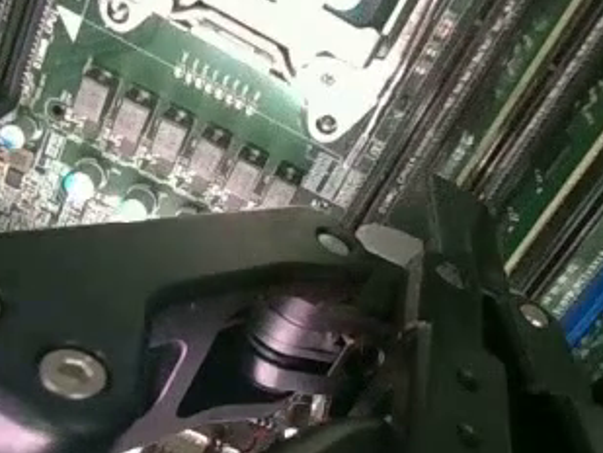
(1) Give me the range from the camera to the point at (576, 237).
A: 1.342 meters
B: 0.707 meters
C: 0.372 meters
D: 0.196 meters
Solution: D
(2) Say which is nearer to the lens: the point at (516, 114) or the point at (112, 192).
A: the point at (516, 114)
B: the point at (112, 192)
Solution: A
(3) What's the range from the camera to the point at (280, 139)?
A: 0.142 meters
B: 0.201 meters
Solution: B
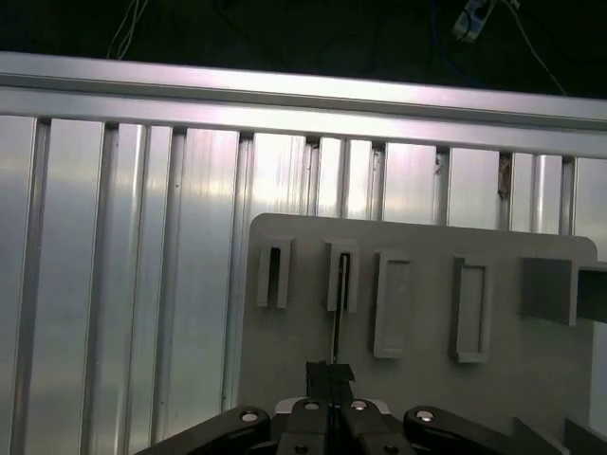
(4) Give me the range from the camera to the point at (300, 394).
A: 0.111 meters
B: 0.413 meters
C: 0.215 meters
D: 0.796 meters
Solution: C
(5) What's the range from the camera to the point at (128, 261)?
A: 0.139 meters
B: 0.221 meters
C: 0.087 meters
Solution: B
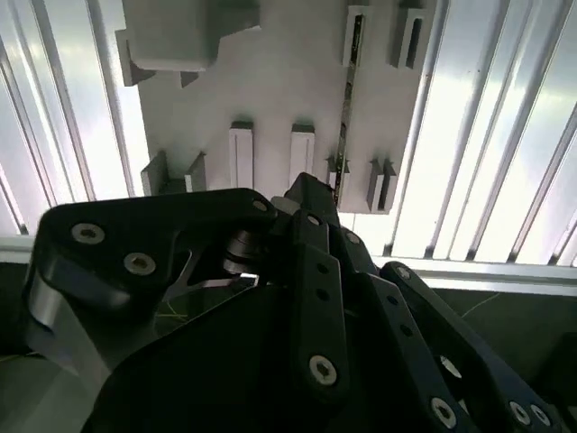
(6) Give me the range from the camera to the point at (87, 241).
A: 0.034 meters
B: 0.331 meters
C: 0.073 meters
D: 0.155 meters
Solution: C
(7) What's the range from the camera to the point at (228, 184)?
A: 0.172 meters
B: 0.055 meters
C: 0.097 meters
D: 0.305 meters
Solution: D
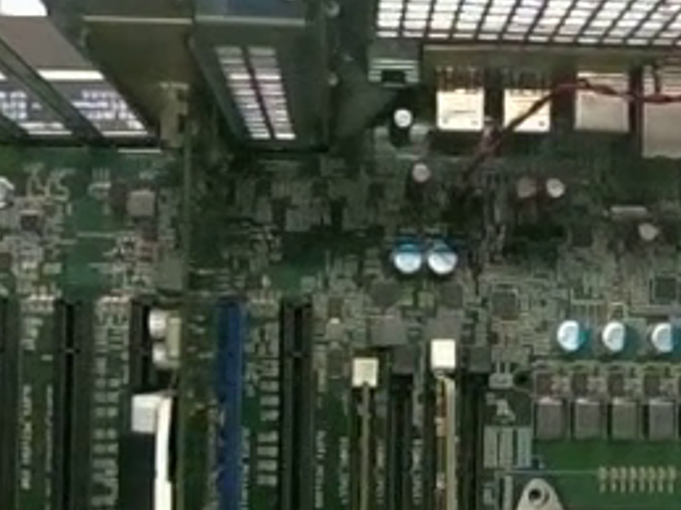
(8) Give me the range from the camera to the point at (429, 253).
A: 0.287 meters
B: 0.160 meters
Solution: A
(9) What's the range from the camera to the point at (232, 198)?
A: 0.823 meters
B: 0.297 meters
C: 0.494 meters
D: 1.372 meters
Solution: B
